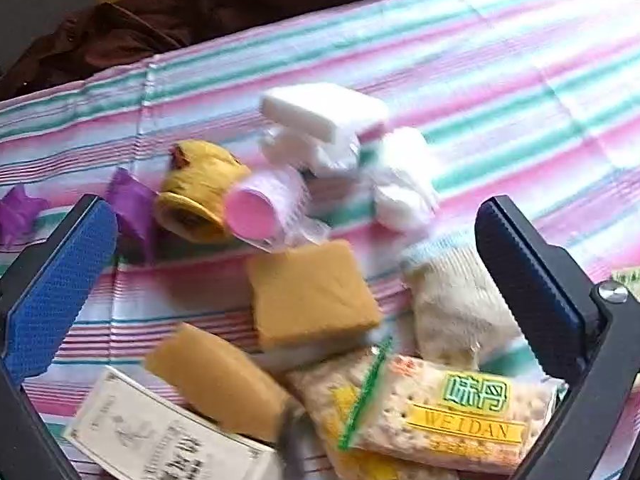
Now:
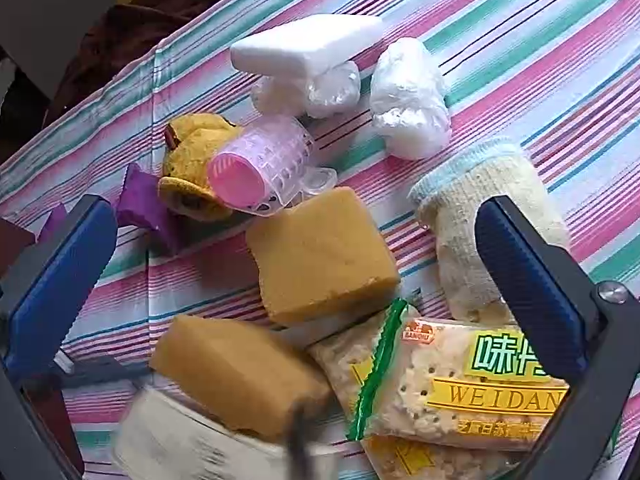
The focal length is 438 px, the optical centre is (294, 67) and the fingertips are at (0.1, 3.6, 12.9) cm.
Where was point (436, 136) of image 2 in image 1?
[422, 215]
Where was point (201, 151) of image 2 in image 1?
[214, 178]
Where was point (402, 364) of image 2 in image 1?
[386, 390]
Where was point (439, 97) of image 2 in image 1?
[431, 184]
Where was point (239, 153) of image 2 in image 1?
[262, 191]
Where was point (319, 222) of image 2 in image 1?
[319, 266]
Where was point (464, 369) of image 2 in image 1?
[437, 399]
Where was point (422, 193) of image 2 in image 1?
[412, 258]
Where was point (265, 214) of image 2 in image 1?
[267, 249]
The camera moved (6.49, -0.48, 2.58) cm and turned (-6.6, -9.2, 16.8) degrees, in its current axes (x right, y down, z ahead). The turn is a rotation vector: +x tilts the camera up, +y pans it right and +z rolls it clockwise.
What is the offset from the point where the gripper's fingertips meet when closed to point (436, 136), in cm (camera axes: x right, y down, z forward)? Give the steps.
Same point in image 1: (422, 215)
Lens distortion: too large to triangulate
Depth by eye: about 21.9 cm
Right of the camera: about 7.4 cm
Down from the camera: about 3.6 cm
Offset = (right, down, depth) - fingertips = (7.4, 3.6, 21.9) - (0.1, 3.6, 12.9) = (7.3, 0.0, 9.0) cm
Between the fingers? no
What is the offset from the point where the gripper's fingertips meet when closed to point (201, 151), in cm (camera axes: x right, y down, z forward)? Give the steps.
Same point in image 1: (214, 178)
Lens distortion: small
With the camera's turn undone = (214, 178) rotated by (6.6, 9.2, -16.8) degrees = (312, 133)
Shift in x = 312 - 201 = 111 px
Pixels from centre = 312 - 294 = 18 px
Depth = (focal length * move right - pixels from centre * move ahead) / shift = (438 * 6.49 - 18 * 2.58) / 111 = (2842.62 - 46.44) / 111 = 2796.18 / 111 = 25.2 cm
Right of the camera = (x - centre x) * depth / focal length = (201 - 294) * 25.2 / 438 = -5.4 cm
Down from the camera = (y - centre y) * depth / focal length = (151 - 67) * 25.2 / 438 = 4.8 cm
Offset = (right, down, depth) - fingertips = (-5.4, 4.8, 25.2) - (0.1, 3.6, 12.9) = (-5.5, 1.2, 12.3) cm
Between the fingers? no
